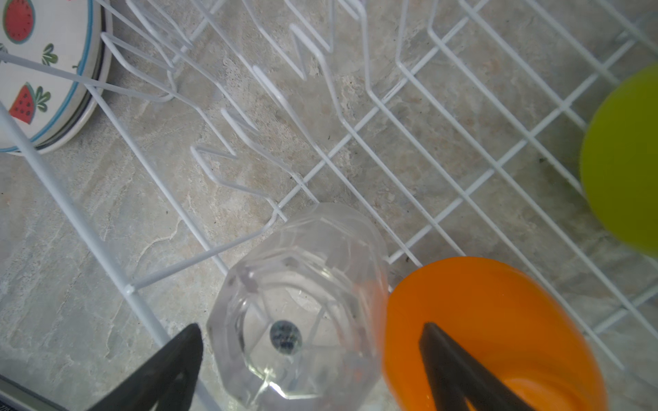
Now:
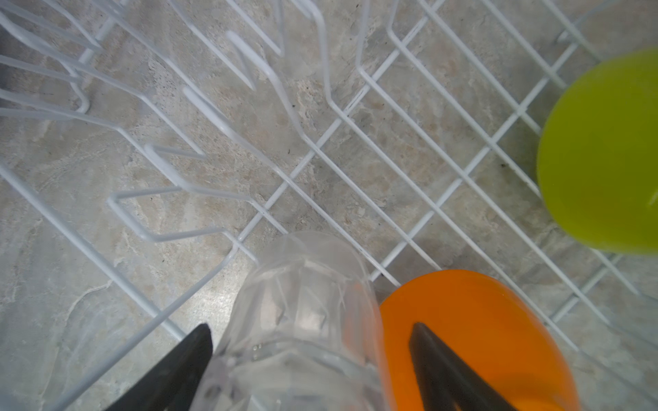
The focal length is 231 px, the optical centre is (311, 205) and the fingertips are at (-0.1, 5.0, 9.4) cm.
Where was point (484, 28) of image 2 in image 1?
[532, 29]
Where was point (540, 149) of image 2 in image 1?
[584, 144]
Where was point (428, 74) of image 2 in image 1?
[467, 71]
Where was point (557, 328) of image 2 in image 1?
[598, 340]
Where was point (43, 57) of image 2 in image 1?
[153, 50]
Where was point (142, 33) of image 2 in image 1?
[224, 32]
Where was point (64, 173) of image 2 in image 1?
[151, 144]
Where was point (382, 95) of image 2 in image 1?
[420, 89]
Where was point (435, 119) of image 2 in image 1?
[473, 115]
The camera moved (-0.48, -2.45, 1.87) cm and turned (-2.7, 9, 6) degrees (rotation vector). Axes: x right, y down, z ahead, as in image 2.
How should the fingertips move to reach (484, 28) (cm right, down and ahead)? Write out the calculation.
Match in image 1: (532, 29)
Lens distortion: small
Without the rotation = (532, 29) rotated by (2.7, -9, -6) degrees = (460, 15)
Shift in x = 460 - 484 = -24 px
Pixels from centre = 460 - 311 = 149 px
Depth = (focal length * move right - pixels from centre * move ahead) / shift = (231 * (-0.48) - 149 * 1.87) / (-24) = (-110.88 - 278.63) / (-24) = -389.51 / (-24) = 16.2 cm
Right of the camera ~ 12.2 cm
Down from the camera ~ -11.7 cm
Offset = (right, down, depth) - fingertips = (12.2, -11.7, 16.2) - (-0.1, 5.0, 9.4) = (12.3, -16.7, 6.8) cm
Between the fingers? no
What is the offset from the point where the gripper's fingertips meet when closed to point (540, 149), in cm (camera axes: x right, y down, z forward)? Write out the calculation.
Match in image 1: (584, 144)
Lens distortion: small
Without the rotation = (584, 144) rotated by (2.7, -9, -6) degrees = (506, 119)
Shift in x = 506 - 540 = -34 px
Pixels from centre = 506 - 311 = 195 px
Depth = (focal length * move right - pixels from centre * move ahead) / shift = (231 * (-0.48) - 195 * 1.87) / (-34) = (-110.88 - 364.65) / (-34) = -475.53 / (-34) = 14.0 cm
Right of the camera ~ 14.0 cm
Down from the camera ~ -3.2 cm
Offset = (right, down, depth) - fingertips = (14.0, -3.2, 14.0) - (-0.1, 5.0, 9.4) = (14.1, -8.2, 4.6) cm
Between the fingers? no
